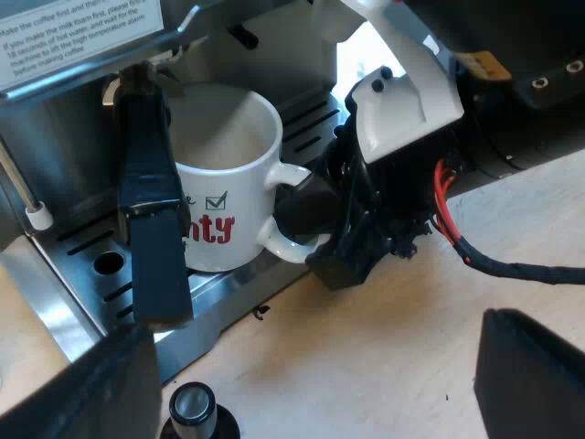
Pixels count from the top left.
The additional distance from the camera to the machine seen at (64, 138), beyond point (352, 268), is 123 millimeters.
Comparing point (79, 341) and point (571, 171), the more distant object is point (571, 171).
The estimated depth of point (366, 222) from the camera is 235 millimeters.
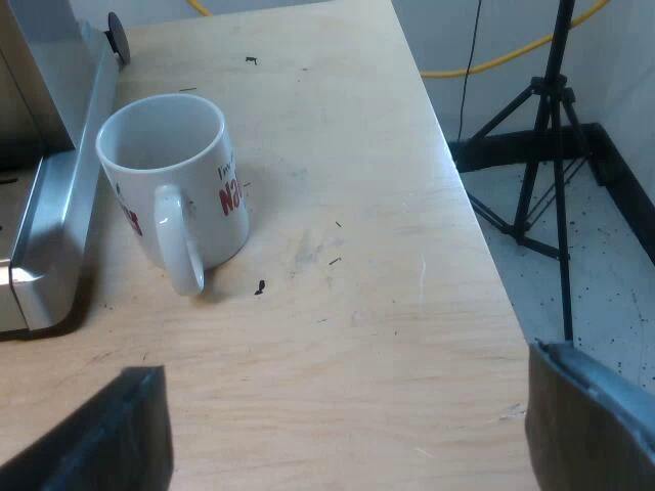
The additional distance from the camera to the black tripod seen at (557, 153), beyond the white mug seen at (173, 190), is 882 millimeters.
Comparing point (548, 451) and point (481, 25), the more distant object is point (481, 25).
The estimated depth of point (265, 241) from the camera is 464 millimeters.
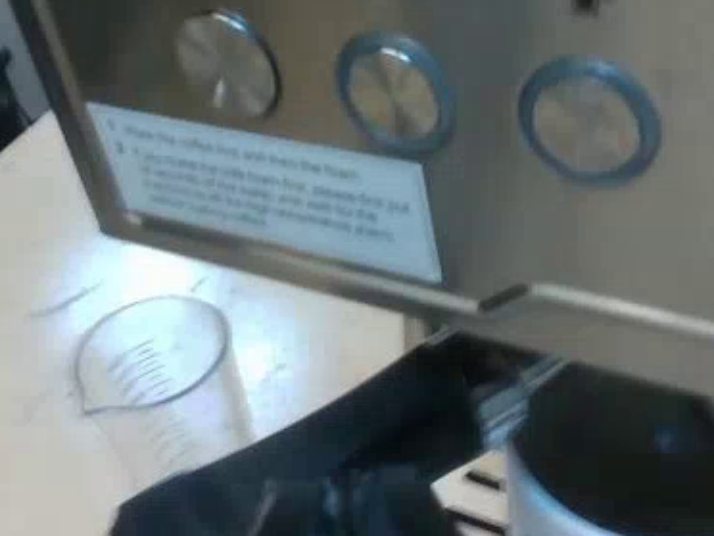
Comparing point (166, 377) and point (158, 289), the more distant object is point (158, 289).
The estimated depth of point (135, 125) from the camera is 211 millimeters.
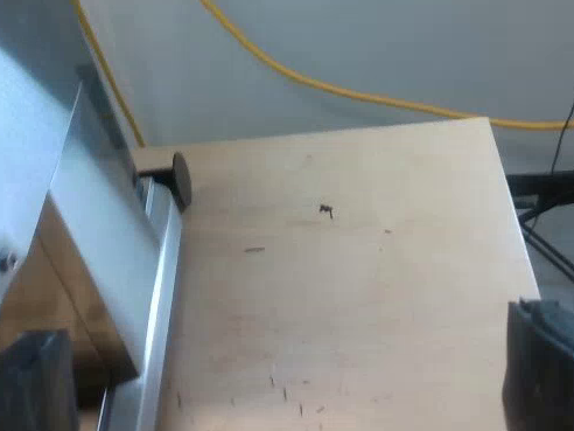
Comparing the bare wooden table seen at (357, 297) and point (92, 331), the more distant object is the bare wooden table seen at (357, 297).
The estimated depth of point (242, 92) from the camera is 1143 millimeters.
